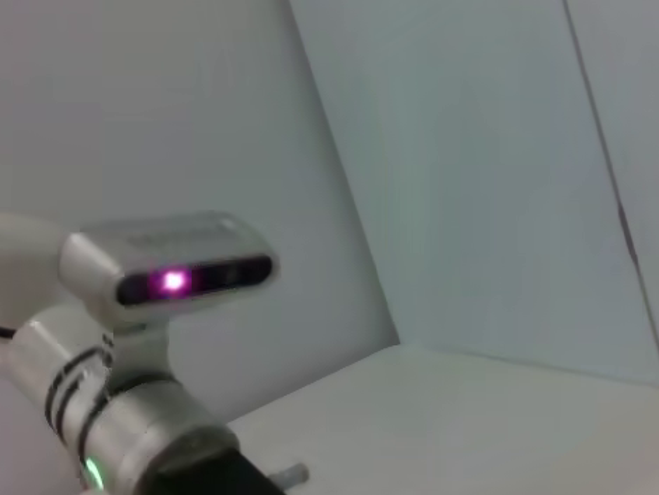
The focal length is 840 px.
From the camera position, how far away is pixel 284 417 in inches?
32.39

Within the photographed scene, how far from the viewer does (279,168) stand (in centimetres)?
92.3

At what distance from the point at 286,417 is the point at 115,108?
1.131 ft

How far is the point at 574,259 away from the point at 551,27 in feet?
0.61

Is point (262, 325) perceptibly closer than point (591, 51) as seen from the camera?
No

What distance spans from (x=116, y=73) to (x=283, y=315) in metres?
0.30

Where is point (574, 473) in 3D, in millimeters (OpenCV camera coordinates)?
(166, 154, 573)

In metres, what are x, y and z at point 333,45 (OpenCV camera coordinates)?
(0.004, -0.208, 0.871)

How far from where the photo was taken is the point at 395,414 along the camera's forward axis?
750mm

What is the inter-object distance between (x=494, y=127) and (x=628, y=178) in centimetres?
14.0

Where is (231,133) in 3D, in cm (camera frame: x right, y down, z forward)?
(-10.3, -12.0, 89.8)

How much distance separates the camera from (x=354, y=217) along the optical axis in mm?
968

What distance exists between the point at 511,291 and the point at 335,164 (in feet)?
0.91

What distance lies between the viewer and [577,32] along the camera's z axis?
61.0 cm

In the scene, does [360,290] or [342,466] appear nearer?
[342,466]

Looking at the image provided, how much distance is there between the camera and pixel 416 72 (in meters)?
0.78

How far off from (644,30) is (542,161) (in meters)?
0.15

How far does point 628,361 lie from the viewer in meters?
0.68

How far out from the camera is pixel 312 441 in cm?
74.1

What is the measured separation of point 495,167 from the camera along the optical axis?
2.395 ft

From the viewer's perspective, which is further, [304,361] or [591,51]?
[304,361]
